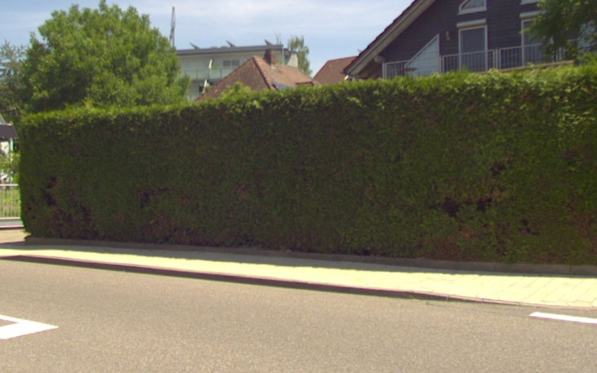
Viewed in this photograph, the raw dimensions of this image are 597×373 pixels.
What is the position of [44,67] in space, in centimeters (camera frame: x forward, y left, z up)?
(5358, 2051, 936)

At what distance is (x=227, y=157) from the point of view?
11705mm

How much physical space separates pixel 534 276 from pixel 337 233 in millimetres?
2750

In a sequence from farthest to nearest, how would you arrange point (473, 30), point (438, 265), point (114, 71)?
point (114, 71)
point (473, 30)
point (438, 265)

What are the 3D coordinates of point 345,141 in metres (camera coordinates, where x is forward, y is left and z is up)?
(10.69, -0.69, 0.66)

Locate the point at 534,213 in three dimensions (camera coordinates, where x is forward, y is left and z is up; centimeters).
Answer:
(998, -316, -36)

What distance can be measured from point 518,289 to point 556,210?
4.86 feet

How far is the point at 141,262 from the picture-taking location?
1126 centimetres

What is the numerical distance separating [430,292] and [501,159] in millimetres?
2405

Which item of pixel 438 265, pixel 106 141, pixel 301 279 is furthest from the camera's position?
pixel 106 141

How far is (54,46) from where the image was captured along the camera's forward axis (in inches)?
2161

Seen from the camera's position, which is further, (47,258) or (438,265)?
(47,258)

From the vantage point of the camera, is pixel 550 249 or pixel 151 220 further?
pixel 151 220

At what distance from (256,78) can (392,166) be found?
31536 millimetres

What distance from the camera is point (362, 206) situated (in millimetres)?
10581

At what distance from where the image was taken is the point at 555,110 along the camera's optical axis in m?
9.93

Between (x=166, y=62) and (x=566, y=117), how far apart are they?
54713 millimetres

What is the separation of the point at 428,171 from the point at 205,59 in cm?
6170

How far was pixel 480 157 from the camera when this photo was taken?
394 inches

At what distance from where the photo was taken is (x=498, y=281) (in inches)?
378

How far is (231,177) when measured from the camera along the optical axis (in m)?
11.7

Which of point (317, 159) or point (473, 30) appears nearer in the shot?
point (317, 159)

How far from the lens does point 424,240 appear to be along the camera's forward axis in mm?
10263
